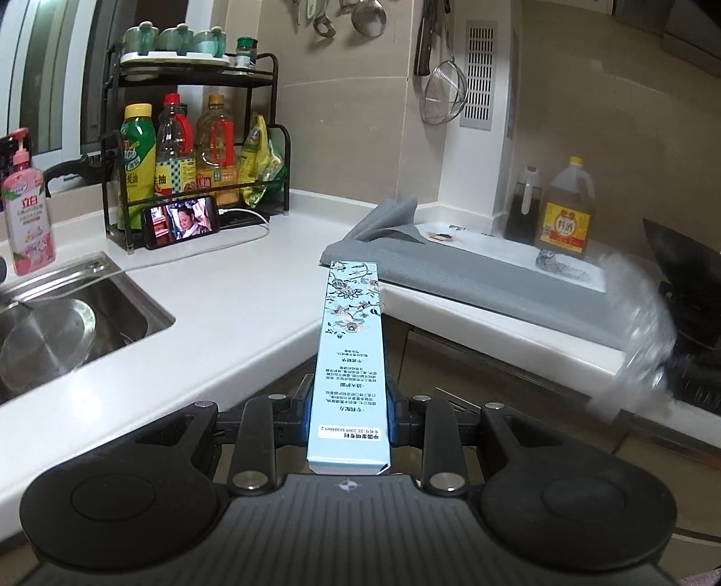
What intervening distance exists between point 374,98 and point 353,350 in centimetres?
64.1

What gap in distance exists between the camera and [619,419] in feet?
0.955

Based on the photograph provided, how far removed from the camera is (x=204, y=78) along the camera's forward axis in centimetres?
58.7

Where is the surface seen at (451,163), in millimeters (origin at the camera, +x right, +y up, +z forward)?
(250, 345, 768)

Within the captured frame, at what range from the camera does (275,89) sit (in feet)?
2.281

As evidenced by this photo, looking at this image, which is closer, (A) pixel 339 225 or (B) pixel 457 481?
(B) pixel 457 481

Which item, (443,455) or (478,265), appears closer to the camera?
(443,455)

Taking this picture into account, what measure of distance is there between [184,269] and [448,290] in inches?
14.82

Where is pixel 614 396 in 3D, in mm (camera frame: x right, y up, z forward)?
(295, -106, 281)

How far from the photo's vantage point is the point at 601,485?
0.157 ft

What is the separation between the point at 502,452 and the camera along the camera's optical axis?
0.226 ft

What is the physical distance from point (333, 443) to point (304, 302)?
299 mm

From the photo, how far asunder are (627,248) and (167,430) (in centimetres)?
99.8

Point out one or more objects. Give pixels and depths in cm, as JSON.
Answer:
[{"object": "sink", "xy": [68, 325], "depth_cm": 32.7}, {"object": "yellow-capped jug", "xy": [568, 212], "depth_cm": 65.6}, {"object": "long blue box", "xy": [352, 352], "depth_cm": 12.6}, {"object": "bottle rack", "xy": [197, 74], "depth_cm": 54.8}, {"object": "grey mat", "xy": [473, 275], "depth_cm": 46.3}]

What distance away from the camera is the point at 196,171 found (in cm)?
61.4

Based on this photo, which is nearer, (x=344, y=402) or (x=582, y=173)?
(x=344, y=402)

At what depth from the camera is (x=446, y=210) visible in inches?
31.86

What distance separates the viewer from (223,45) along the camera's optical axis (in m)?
0.530
